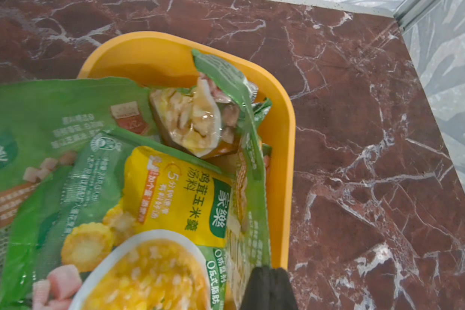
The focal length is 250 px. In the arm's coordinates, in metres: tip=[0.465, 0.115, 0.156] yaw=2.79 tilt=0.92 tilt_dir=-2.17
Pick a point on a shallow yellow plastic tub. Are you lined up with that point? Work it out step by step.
Shallow yellow plastic tub: at (149, 58)
Spot straight below the gripper: (221, 265)
Error right in the image ≈ -0.077 m
Error up in the image ≈ 0.147 m
Image right, in the arm's axes = (cos(yaw), sin(yaw)) = (cos(2.79), sin(2.79)) = (-0.939, 0.344)
Image up, in the arm's axes = (-sin(yaw), cos(yaw)) = (-0.344, -0.939)
Move = error right × image right + error up × image up = -0.077 × (-0.939, 0.344) + 0.147 × (-0.344, -0.939) = (0.022, -0.165) m
New position = tip + move = (0.465, 0.115) + (0.022, -0.165) = (0.487, -0.050) m
Distance to move = √(0.022² + (-0.165)²) = 0.166 m
Lined up (within 0.02 m)? 0.166 ≥ 0.02, so no
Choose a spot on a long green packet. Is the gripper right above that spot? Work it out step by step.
Long green packet: at (7, 134)
Spot straight below the gripper: (221, 265)
Error right in the image ≈ -0.127 m
Error up in the image ≈ 0.061 m
Image right, in the arm's axes = (cos(yaw), sin(yaw)) = (cos(2.79), sin(2.79)) = (-0.939, 0.344)
Image up, in the arm's axes = (-sin(yaw), cos(yaw)) = (-0.344, -0.939)
Move = error right × image right + error up × image up = -0.127 × (-0.939, 0.344) + 0.061 × (-0.344, -0.939) = (0.098, -0.101) m
New position = tip + move = (0.465, 0.115) + (0.098, -0.101) = (0.563, 0.014) m
Distance to move = √(0.098² + (-0.101)²) = 0.141 m
Lined up (within 0.02 m)? 0.141 ≥ 0.02, so no
